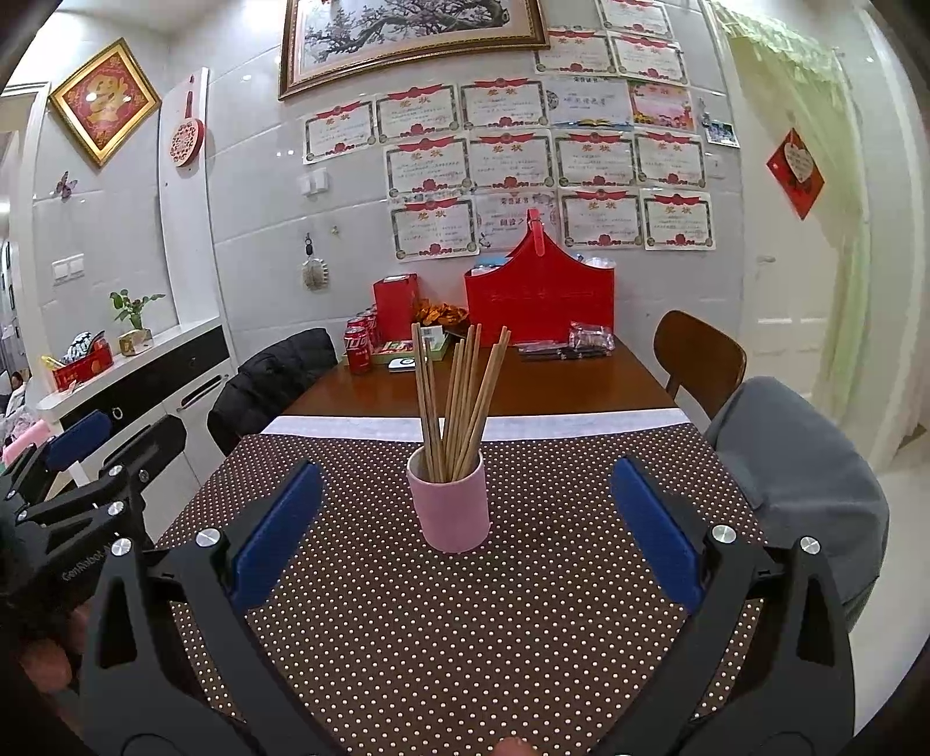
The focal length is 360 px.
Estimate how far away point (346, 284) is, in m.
1.199
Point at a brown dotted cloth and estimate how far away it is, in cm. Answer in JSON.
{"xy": [465, 628], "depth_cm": 27.3}
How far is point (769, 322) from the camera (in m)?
1.124
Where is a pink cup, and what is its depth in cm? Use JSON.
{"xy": [448, 502], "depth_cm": 33.9}
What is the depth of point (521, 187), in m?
1.021
